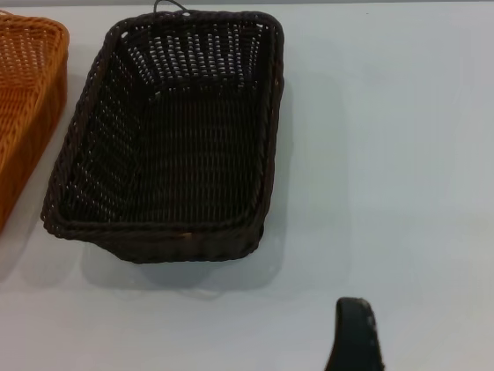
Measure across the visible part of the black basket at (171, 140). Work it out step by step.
Actual size ≈ 20.0 cm
Edge pixels: (72, 119), (276, 149)
Size in pixels = √((276 - 72)² + (149 - 119)²) = 206 px
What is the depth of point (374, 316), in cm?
49.0
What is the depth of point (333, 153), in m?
0.596
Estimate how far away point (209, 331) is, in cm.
48.7
